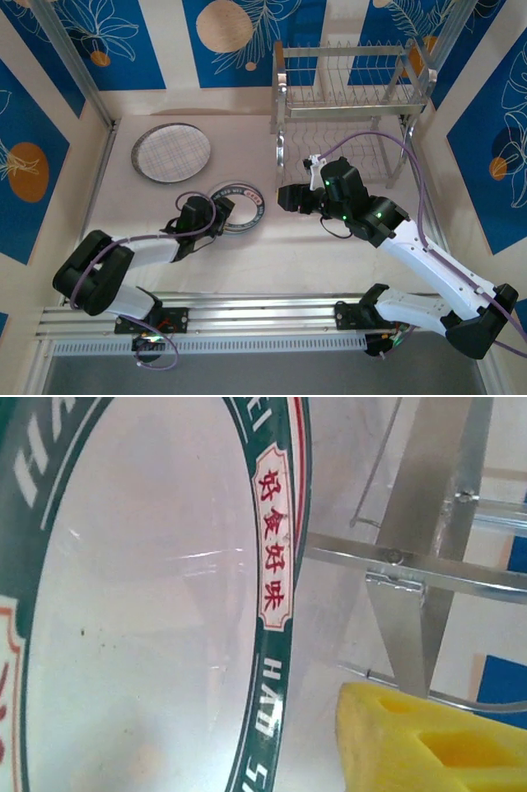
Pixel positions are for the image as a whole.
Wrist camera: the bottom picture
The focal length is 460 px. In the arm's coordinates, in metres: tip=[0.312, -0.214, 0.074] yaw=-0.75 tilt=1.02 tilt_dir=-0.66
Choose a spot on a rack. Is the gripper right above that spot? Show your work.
Rack: pixel (432, 550)
Where the gripper would land: (27, 629)
Offset right in the image ≈ 0.197 m
Offset up in the image ≈ -0.032 m, after correcting for the viewing angle (in raw pixels, the point is above the landing spot)
Image right, in the arm's axes = (cos(yaw), sin(yaw)) = (cos(-0.75), sin(-0.75)) = (0.732, -0.682)
Image up, in the arm's axes = (-sin(yaw), cos(yaw)) = (0.682, 0.732)
Move = offset right * image right + offset up * image up = 0.197 * (0.732, -0.682) + (-0.032) * (0.682, 0.732) = (0.122, -0.158) m
New position = tip + move = (0.312, -0.214) + (0.122, -0.158) = (0.434, -0.372) m
Distance to move = sqrt(0.122^2 + (-0.158)^2) = 0.200 m
Lined up (within 0.02 m)? 0.200 >= 0.02, so no
